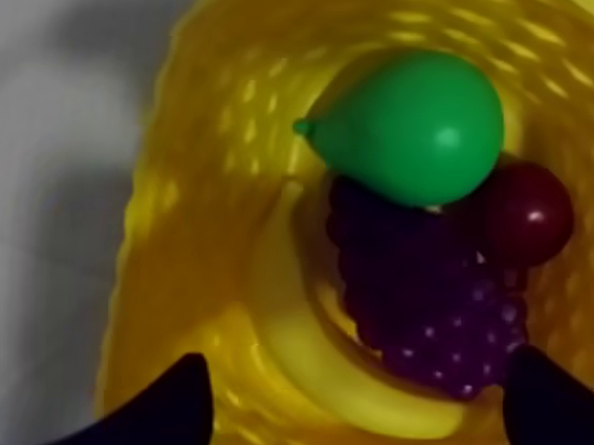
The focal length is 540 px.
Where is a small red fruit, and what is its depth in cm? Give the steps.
Pixel: (528, 213)
Endpoints: (486, 253), (558, 180)
Size in the image = √((558 − 486)² + (253 − 180)²) = 103 px
Actual size ≈ 4.5 cm
Distance = focal length × actual size / size in the image = 540 × 4.5 / 103 = 23.6 cm
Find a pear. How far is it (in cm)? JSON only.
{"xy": [417, 127], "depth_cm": 19.7}
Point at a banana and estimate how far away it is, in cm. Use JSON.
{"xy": [312, 351], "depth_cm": 23.7}
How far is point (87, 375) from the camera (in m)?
0.276
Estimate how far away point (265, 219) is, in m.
0.240
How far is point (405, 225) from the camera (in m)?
0.222
